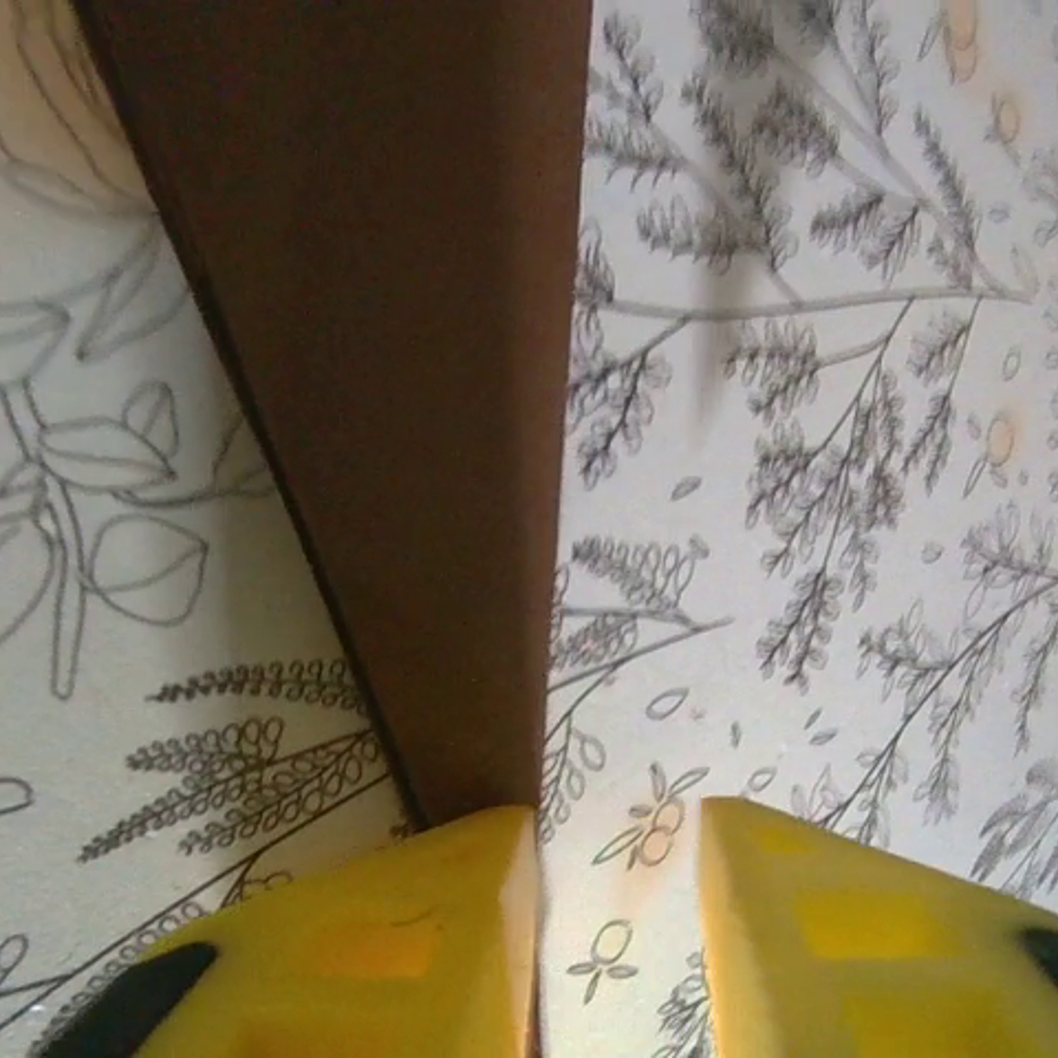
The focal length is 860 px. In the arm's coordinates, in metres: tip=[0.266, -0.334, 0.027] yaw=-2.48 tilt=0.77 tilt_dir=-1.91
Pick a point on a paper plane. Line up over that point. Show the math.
Paper plane: at (397, 375)
Where the gripper would land: (567, 817)
Error right in the image ≈ -0.022 m
Error up in the image ≈ 0.050 m
Image right, in the arm's axes = (cos(yaw), sin(yaw)) = (cos(-2.48), sin(-2.48)) = (-0.789, -0.614)
Image up, in the arm's axes = (-sin(yaw), cos(yaw)) = (0.614, -0.789)
Move = error right · image right + error up · image up = -0.022 · (-0.789, -0.614) + 0.050 · (0.614, -0.789) = (0.048, -0.026) m
New position = tip + move = (0.266, -0.334) + (0.048, -0.026) = (0.314, -0.360) m
Distance to move = √(0.048² + (-0.026)²) = 0.055 m
Lined up already (within 0.02 m)? 0.055 ≥ 0.02, so no
